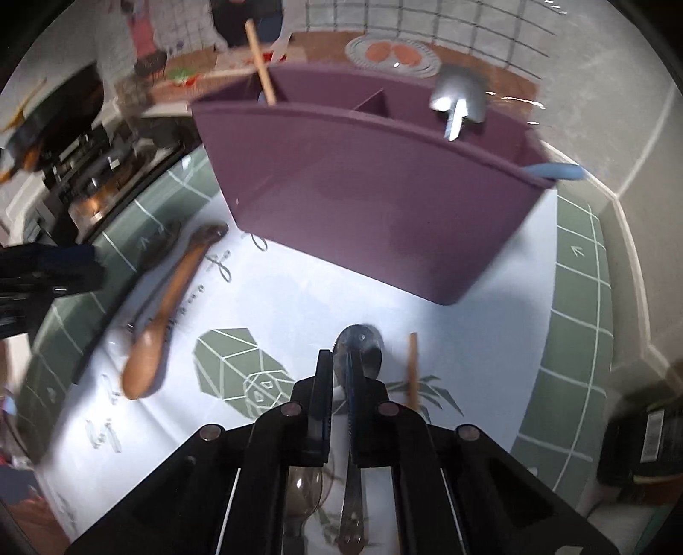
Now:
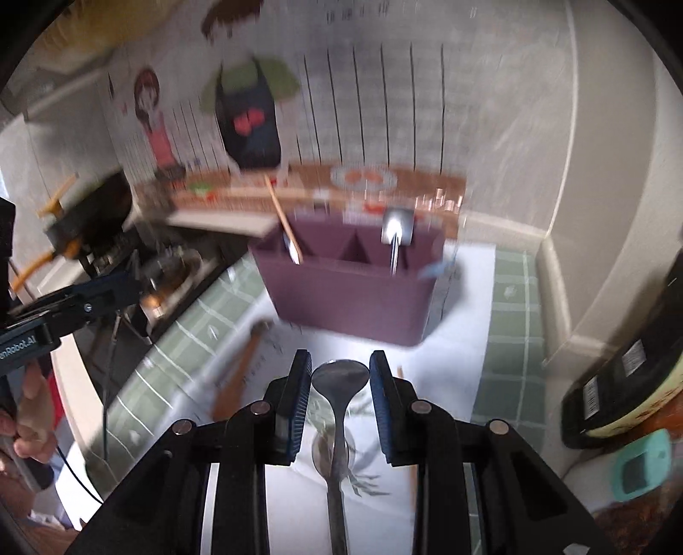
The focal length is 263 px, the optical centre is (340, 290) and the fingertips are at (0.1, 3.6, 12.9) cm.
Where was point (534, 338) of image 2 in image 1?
[604, 331]
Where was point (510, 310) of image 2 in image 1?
[579, 279]
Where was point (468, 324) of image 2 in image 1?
[527, 281]
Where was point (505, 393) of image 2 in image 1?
[566, 405]
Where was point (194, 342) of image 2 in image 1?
[118, 257]
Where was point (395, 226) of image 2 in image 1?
[456, 91]
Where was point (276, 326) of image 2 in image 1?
[230, 238]
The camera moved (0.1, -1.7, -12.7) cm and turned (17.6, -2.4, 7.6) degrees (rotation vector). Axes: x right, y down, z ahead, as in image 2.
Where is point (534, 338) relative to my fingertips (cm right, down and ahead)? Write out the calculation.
In image 1: (604, 331)
Lens distortion: too large to triangulate
Depth by eye ≈ 23.1 cm
Right of the camera ≈ 21.7 cm
Down from the camera ≈ 5.4 cm
From the fingertips = (right, down, depth) - fingertips = (21.7, 5.4, 23.1) - (0.1, 3.6, 12.9) = (21.6, 1.8, 10.2) cm
Is that point where the fingertips would close? no
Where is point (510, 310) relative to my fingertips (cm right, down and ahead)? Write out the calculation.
In image 1: (579, 279)
Lens distortion: too large to triangulate
Depth by eye ≈ 27.1 cm
Right of the camera ≈ 20.8 cm
Down from the camera ≈ 2.5 cm
From the fingertips = (right, down, depth) - fingertips = (20.8, 2.5, 27.1) - (0.1, 3.6, 12.9) = (20.7, -1.1, 14.2) cm
Is that point where the fingertips would close? no
